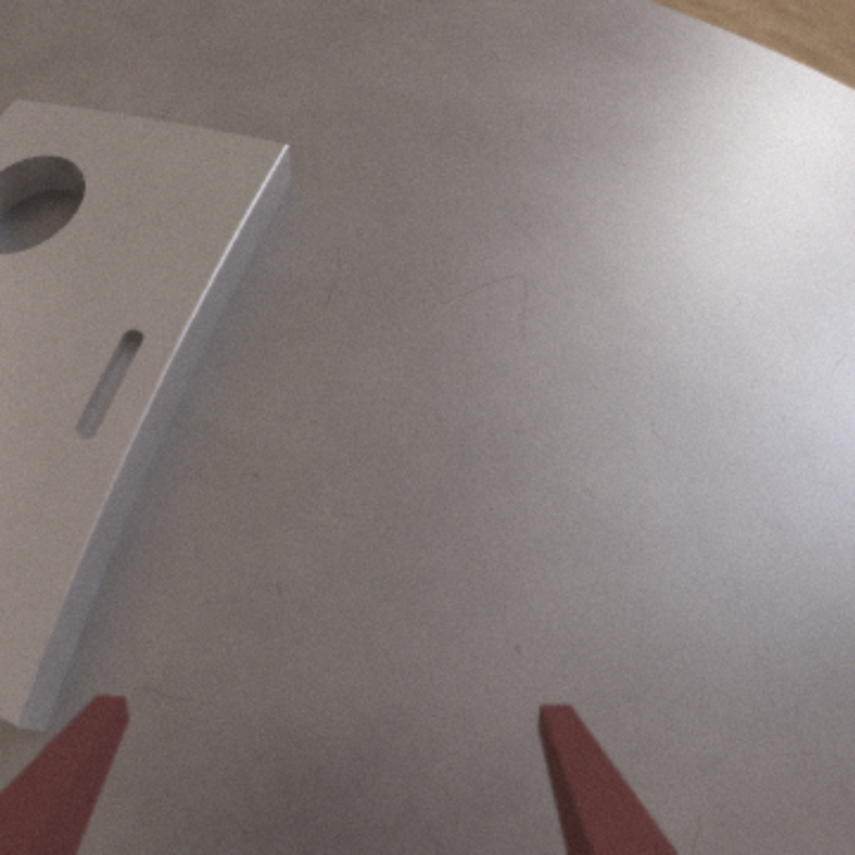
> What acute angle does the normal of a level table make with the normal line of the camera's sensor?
26 degrees.
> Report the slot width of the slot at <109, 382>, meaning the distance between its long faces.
0.2 inches.
